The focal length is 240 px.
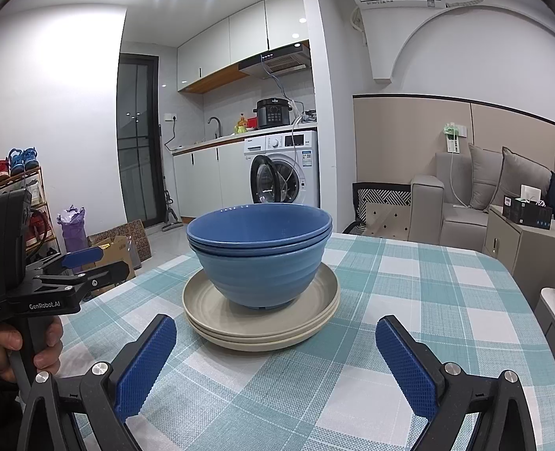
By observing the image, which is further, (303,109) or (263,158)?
(303,109)

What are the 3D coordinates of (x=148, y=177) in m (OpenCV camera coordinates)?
(-1.455, -0.572, 2.441)

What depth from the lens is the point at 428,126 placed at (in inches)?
61.23

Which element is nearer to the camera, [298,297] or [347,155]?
[298,297]

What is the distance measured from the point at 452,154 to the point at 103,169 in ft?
8.49

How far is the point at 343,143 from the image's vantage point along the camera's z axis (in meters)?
1.68

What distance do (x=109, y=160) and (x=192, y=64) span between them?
1645 mm

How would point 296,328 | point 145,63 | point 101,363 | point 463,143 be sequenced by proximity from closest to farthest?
point 101,363, point 296,328, point 463,143, point 145,63

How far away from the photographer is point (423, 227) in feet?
3.73

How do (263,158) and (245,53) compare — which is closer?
(263,158)

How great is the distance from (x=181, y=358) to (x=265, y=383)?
9.9cm

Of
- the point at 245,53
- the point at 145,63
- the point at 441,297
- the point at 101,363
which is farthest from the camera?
the point at 145,63

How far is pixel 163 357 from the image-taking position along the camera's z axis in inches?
3.27

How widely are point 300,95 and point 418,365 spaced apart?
246.7 cm

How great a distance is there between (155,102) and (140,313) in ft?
9.21

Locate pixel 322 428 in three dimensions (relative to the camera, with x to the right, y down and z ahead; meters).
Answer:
(0.036, 0.155, 0.134)

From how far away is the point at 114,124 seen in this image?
1433mm

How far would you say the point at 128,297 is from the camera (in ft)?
1.11

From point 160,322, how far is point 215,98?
10.459 feet

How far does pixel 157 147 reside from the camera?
7.961ft

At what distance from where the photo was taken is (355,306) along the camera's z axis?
0.30m

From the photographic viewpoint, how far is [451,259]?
1.321ft

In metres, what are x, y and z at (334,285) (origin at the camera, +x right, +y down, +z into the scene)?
(0.071, 0.074, 0.289)
